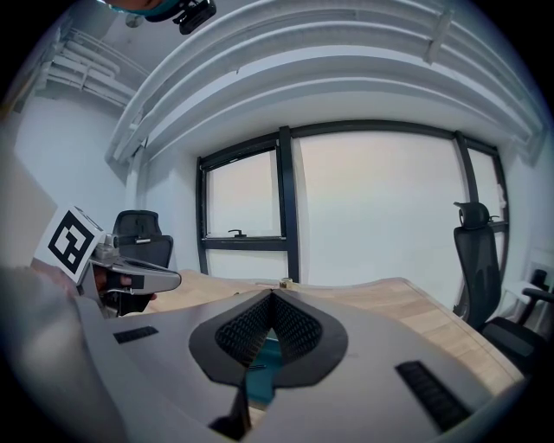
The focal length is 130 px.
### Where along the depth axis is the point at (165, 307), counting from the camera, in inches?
14.0 inches

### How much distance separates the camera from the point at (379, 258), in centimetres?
74.2 centimetres

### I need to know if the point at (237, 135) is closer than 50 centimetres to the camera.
no

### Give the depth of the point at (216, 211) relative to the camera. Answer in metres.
1.117 metres

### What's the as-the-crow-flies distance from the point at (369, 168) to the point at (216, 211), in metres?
1.260 metres

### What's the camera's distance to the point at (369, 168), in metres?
0.752 metres

